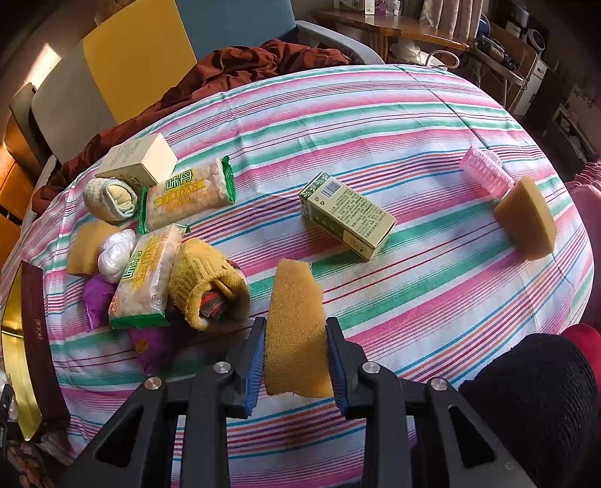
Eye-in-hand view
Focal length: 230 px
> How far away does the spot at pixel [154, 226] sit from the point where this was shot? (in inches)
8.0 inches.
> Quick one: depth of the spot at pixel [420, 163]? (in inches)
8.1 inches.
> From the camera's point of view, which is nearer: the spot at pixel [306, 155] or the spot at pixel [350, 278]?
The spot at pixel [350, 278].
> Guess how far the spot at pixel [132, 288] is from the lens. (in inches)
5.5 inches.
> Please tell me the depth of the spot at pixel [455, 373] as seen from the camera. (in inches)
5.2 inches.
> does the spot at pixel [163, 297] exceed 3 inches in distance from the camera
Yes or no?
Yes.
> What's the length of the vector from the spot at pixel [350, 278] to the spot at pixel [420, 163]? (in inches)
6.1 inches.
